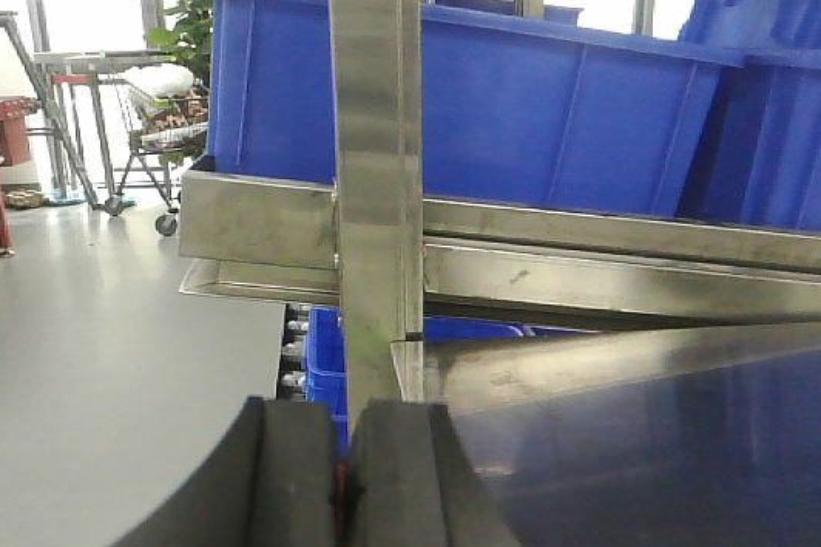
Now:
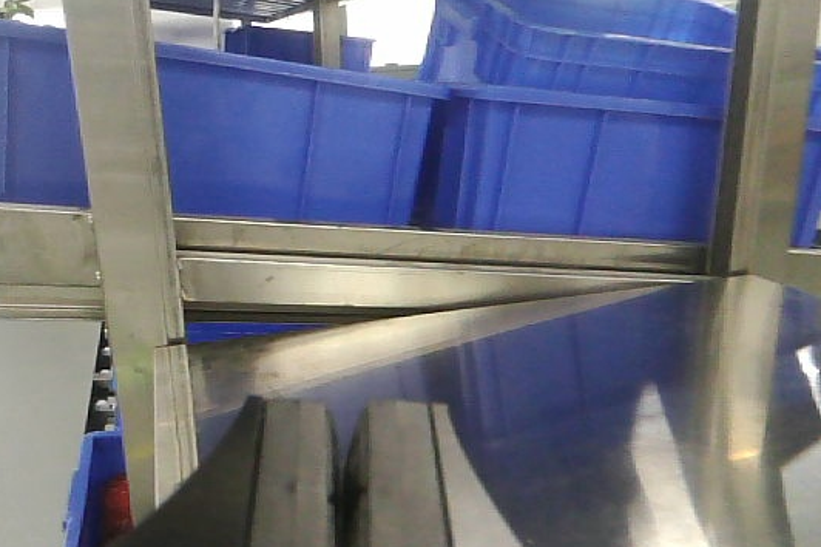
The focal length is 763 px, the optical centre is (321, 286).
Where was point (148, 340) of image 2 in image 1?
[385, 334]
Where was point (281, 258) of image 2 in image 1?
[536, 250]
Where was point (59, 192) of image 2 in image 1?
[294, 166]
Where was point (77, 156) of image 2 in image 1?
[314, 128]
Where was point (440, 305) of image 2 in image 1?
[726, 317]
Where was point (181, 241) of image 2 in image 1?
[425, 225]
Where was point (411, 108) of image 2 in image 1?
[694, 78]
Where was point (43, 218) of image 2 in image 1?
[281, 194]
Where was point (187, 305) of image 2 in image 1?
[428, 297]
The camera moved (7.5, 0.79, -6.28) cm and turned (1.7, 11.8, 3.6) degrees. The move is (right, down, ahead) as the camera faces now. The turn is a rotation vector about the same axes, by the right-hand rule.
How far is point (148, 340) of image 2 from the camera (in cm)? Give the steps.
Same point in image 1: (385, 334)
Lens distortion: small
With the camera's turn undone = (385, 334) rotated by (-1.7, -11.8, -3.6) degrees = (231, 358)
Shift in x = 231 - 148 = 83 px
Pixels from centre = 231 - 321 = -90 px
Depth = (focal length * move right - pixels from centre * move ahead) / shift = (763 * 7.5 - (-90) * (-6.28)) / 83 = (5722.5 - 565.2) / 83 = 5157.3 / 83 = 62.1 cm
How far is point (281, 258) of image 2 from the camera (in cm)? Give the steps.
Same point in image 1: (536, 250)
Lens distortion: small
With the camera's turn undone = (536, 250) rotated by (-1.7, -11.8, -3.6) degrees = (372, 265)
Shift in x = 372 - 281 = 91 px
Pixels from centre = 372 - 321 = 51 px
Depth = (focal length * move right - pixels from centre * move ahead) / shift = (763 * 7.5 - 51 * (-6.28)) / 91 = (5722.5 - (-320.28)) / 91 = 6042.78 / 91 = 66.4 cm
